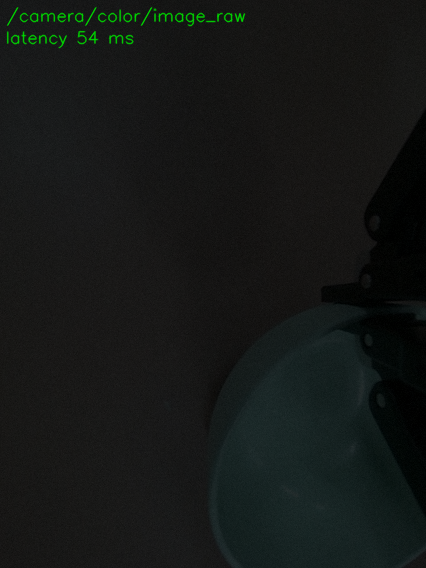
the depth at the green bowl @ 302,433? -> That's 17.9 centimetres.
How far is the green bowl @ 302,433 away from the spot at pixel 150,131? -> That's roughly 27.5 centimetres.
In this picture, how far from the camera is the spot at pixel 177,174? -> Roughly 32.2 centimetres from the viewpoint.
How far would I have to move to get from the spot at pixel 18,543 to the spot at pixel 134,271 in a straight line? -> Somewhere around 27.9 centimetres.
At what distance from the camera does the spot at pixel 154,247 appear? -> The depth is 32.4 centimetres.
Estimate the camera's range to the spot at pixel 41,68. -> That's 28.6 centimetres.
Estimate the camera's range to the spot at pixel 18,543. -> Depth: 32.2 centimetres.
